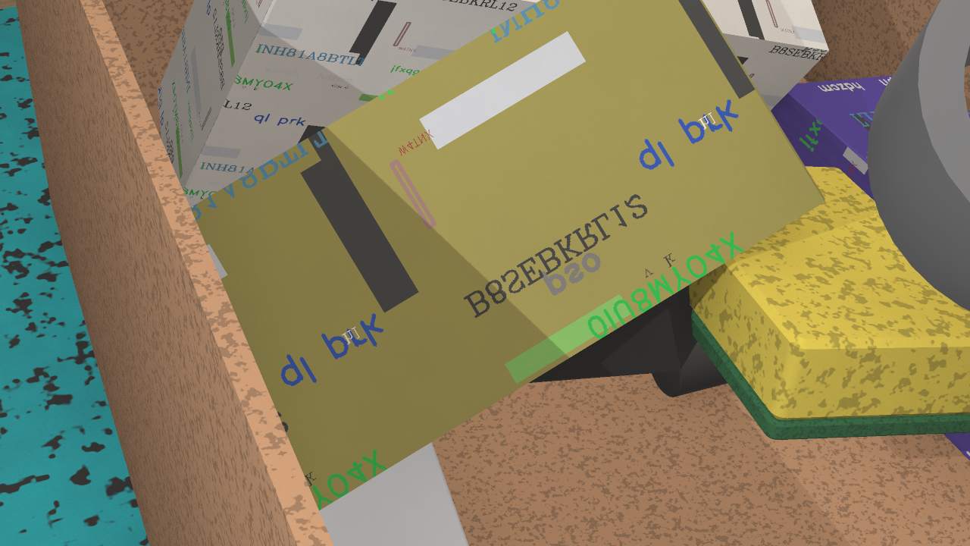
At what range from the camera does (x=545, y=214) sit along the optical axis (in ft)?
1.325

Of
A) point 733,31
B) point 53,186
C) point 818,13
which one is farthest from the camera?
point 818,13

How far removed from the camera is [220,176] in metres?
0.517

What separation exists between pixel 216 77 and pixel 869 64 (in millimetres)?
363

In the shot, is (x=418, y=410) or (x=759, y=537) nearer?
(x=418, y=410)

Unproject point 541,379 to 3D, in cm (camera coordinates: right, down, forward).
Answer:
(1.7, 3.2, 43.6)

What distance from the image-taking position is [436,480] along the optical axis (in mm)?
457

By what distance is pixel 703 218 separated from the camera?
40.5cm

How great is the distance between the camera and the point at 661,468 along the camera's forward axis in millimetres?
524

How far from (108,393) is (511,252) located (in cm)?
20.5

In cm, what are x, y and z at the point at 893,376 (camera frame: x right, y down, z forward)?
(11.1, 2.8, 38.9)

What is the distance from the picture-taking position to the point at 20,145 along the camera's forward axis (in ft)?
2.287

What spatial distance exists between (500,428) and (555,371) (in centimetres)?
11.1

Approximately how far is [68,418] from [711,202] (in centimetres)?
27.1

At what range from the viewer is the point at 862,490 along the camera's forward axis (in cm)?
51.8

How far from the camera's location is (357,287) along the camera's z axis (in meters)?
0.401

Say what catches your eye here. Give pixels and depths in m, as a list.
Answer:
- sponge (835, 328): 0.384 m

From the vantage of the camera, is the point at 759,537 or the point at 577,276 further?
the point at 759,537
